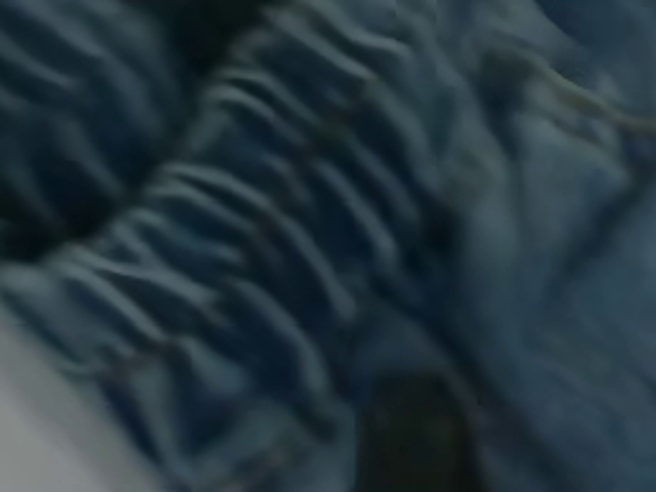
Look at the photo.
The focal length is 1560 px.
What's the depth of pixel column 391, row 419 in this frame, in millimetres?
Looks like 119 millimetres.
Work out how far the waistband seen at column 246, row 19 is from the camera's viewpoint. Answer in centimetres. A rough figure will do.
Approximately 24 centimetres.
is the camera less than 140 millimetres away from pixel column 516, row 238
No.
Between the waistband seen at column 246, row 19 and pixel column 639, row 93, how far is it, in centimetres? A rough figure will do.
Looks like 8 centimetres.
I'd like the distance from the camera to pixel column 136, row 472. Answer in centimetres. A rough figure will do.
Pixel column 136, row 472 sits about 25 centimetres away.
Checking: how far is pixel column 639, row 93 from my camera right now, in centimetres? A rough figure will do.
28 centimetres or so.
